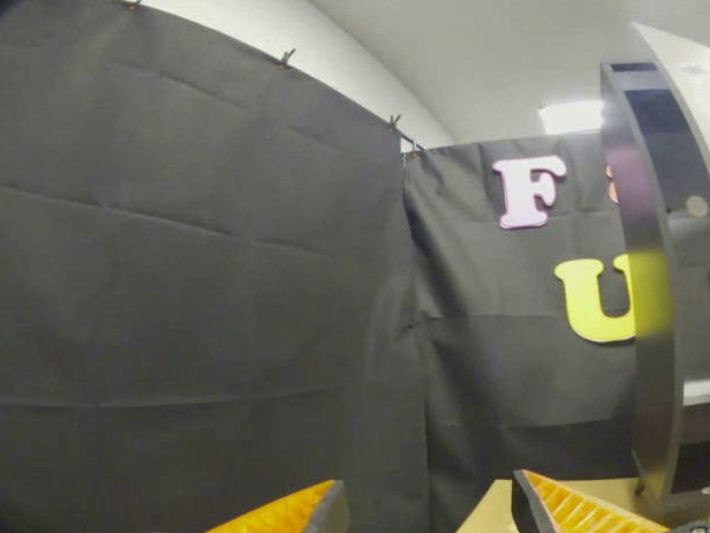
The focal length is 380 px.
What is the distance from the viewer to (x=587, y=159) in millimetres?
1060

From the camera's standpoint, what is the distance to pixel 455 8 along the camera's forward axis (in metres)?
1.76

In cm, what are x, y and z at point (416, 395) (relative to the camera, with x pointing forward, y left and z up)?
(112.3, -19.0, -47.4)

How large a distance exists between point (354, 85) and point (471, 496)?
2276mm

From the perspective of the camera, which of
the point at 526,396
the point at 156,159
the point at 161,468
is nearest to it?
the point at 161,468

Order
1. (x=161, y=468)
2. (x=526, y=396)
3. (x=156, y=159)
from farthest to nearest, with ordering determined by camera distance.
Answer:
1. (x=526, y=396)
2. (x=156, y=159)
3. (x=161, y=468)

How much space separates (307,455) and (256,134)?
38.41 inches

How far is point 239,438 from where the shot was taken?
719 millimetres

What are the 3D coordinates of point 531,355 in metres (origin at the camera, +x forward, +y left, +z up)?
(0.948, -0.503, -0.292)

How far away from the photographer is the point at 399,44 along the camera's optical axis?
7.232 ft

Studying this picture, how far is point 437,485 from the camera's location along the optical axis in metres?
0.99

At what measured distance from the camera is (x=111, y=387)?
1.811 ft

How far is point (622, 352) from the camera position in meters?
0.81

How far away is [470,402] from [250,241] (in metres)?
0.81

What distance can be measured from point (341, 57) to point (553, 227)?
168.4cm

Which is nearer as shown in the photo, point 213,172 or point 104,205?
point 104,205

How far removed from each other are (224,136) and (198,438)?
0.81 meters

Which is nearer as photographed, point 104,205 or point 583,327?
point 104,205

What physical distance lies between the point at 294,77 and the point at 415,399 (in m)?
1.31

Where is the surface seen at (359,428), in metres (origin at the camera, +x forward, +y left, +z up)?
(0.959, 0.003, -0.518)

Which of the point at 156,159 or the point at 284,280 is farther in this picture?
the point at 284,280

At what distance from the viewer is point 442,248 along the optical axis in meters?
1.21

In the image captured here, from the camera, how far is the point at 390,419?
1.04 metres
